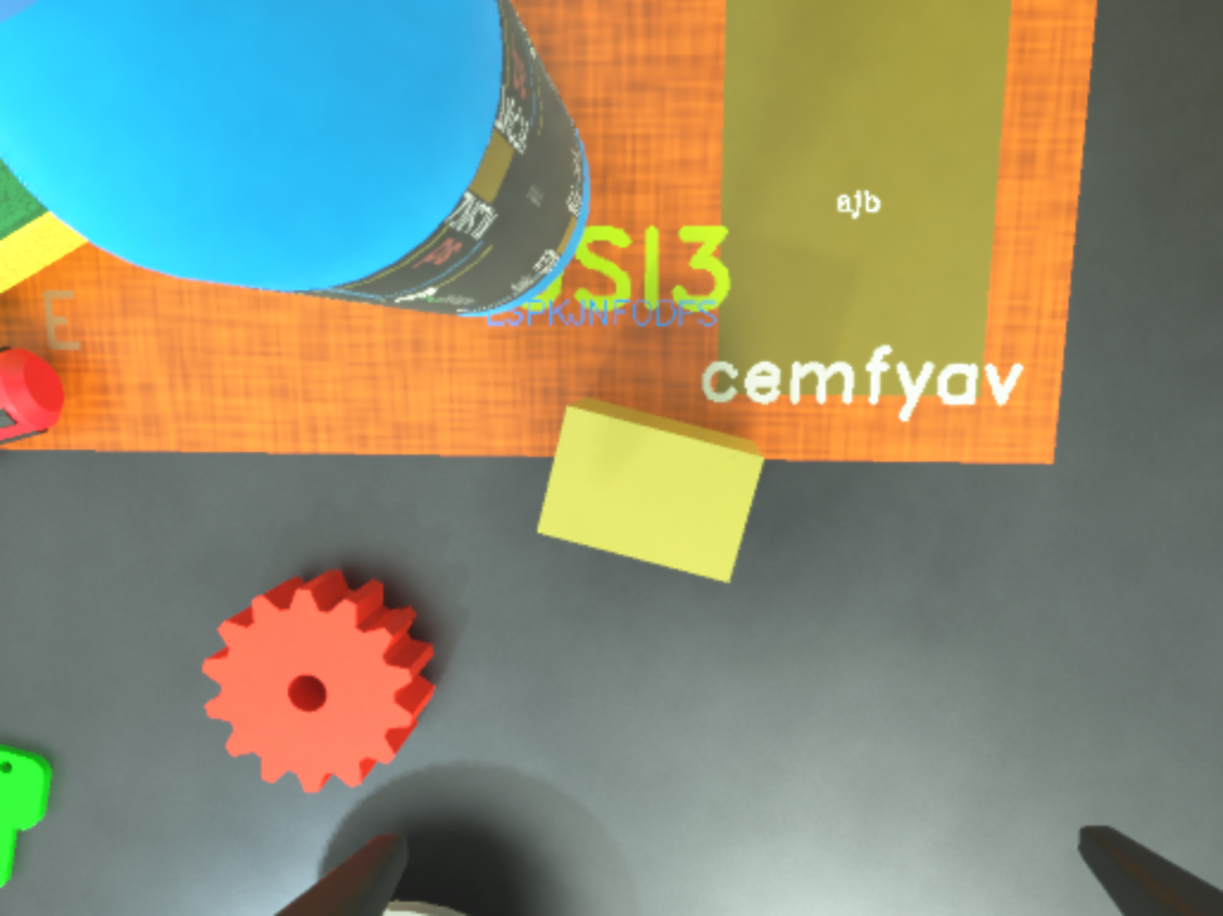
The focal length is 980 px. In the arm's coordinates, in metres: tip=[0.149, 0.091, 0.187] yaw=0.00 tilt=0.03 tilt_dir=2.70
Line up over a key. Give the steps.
Key: pixel (5, 800)
Spot straight below the gripper: (723, 672)
Error right in the picture ≈ -0.189 m
Error up in the picture ≈ -0.032 m
Picture right, in the arm's axes = (cos(yaw), sin(yaw)) = (cos(0.00), sin(0.00)) = (1.000, 0.000)
Picture up, in the arm's axes = (-sin(yaw), cos(yaw)) = (0.000, 1.000)
Move = error right × picture right + error up × picture up = -0.189 × (1.000, 0.000) + (-0.032) × (0.000, 1.000) = (-0.189, -0.032) m
New position = tip + move = (0.149, 0.091) + (-0.189, -0.032) = (-0.040, 0.059) m
Distance to move = √((-0.189)² + (-0.032)²) = 0.192 m
Lined up to begin with (within 0.02 m)? 0.192 ≥ 0.02, so no
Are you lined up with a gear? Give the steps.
Gear: pixel (334, 653)
Spot straight below the gripper: (723, 672)
Error right in the picture ≈ -0.091 m
Error up in the picture ≈ 0.013 m
Picture right, in the arm's axes = (cos(yaw), sin(yaw)) = (cos(0.00), sin(0.00)) = (1.000, 0.000)
Picture up, in the arm's axes = (-sin(yaw), cos(yaw)) = (0.000, 1.000)
Move = error right × picture right + error up × picture up = -0.091 × (1.000, 0.000) + 0.013 × (0.000, 1.000) = (-0.091, 0.013) m
New position = tip + move = (0.149, 0.091) + (-0.091, 0.013) = (0.058, 0.104) m
Distance to move = √((-0.091)² + 0.013²) = 0.092 m
Lined up (within 0.02 m)? 0.092 ≥ 0.02, so no
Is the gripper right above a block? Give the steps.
Block: pixel (650, 488)
Spot straight below the gripper: (723, 672)
Error right in the picture ≈ -0.016 m
Error up in the picture ≈ 0.052 m
Picture right, in the arm's axes = (cos(yaw), sin(yaw)) = (cos(0.00), sin(0.00)) = (1.000, 0.000)
Picture up, in the arm's axes = (-sin(yaw), cos(yaw)) = (0.000, 1.000)
Move = error right × picture right + error up × picture up = -0.016 × (1.000, 0.000) + 0.052 × (0.000, 1.000) = (-0.016, 0.052) m
New position = tip + move = (0.149, 0.091) + (-0.016, 0.052) = (0.133, 0.143) m
Distance to move = √((-0.016)² + 0.052²) = 0.054 m
Lined up (within 0.02 m)? 0.054 ≥ 0.02, so no
